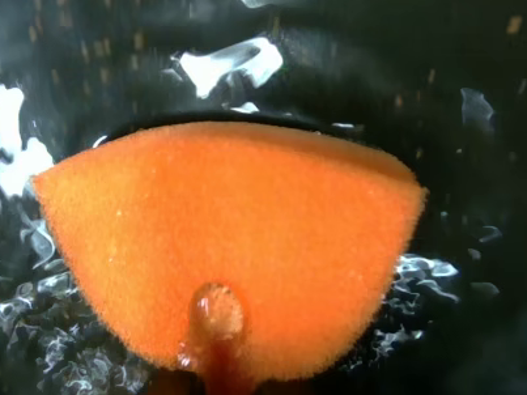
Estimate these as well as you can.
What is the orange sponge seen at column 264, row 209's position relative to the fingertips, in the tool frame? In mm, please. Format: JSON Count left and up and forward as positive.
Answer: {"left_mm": -7, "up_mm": 34, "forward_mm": -5}
